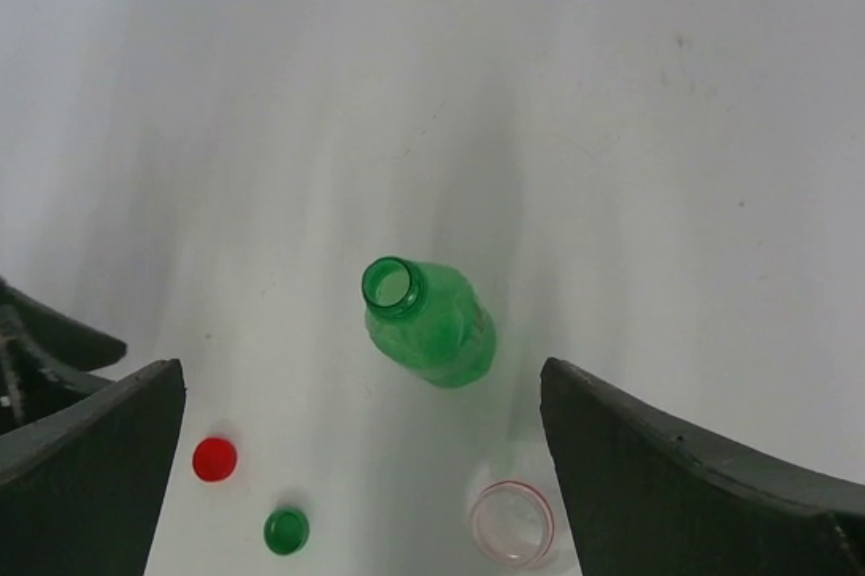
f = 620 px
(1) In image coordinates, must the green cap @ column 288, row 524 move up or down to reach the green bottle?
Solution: up
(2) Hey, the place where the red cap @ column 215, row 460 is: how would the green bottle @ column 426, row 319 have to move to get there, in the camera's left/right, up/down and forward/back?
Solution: left by 141mm, then down by 111mm, then forward by 163mm
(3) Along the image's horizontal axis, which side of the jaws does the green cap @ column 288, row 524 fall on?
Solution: left
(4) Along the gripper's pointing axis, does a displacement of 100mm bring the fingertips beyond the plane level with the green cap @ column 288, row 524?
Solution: yes
